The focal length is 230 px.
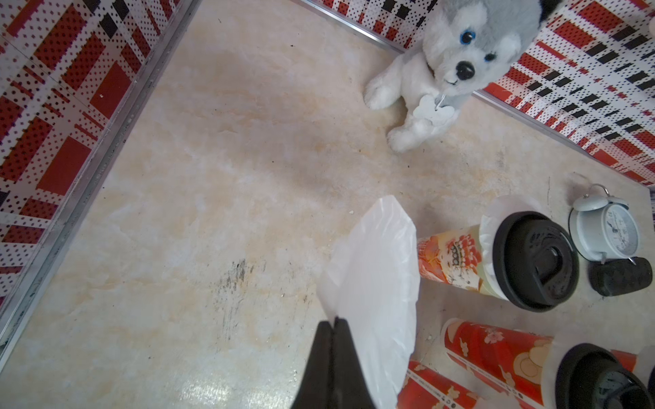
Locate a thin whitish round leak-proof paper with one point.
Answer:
(376, 283)

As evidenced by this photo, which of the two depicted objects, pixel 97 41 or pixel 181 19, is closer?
pixel 97 41

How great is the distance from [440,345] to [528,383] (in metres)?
0.139

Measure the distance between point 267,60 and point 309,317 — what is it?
383 millimetres

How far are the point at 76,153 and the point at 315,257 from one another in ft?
1.135

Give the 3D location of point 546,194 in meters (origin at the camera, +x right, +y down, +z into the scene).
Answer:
(0.470, -0.016, 0.501)

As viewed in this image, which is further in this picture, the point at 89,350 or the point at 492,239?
the point at 89,350

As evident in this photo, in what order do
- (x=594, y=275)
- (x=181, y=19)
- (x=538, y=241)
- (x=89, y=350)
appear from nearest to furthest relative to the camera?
1. (x=538, y=241)
2. (x=89, y=350)
3. (x=181, y=19)
4. (x=594, y=275)

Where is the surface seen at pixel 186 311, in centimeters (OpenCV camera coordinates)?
(-17.8, 12.6, 28.3)

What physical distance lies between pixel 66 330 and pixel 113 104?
28.0cm

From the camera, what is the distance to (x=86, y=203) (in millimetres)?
283

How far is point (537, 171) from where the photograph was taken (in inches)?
19.97

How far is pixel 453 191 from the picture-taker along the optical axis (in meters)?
0.432

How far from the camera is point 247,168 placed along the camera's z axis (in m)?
0.337

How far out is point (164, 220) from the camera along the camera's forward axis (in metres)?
0.296

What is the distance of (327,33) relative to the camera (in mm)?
424

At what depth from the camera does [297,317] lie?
0.315 metres

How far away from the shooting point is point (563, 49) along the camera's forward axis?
43.2 cm
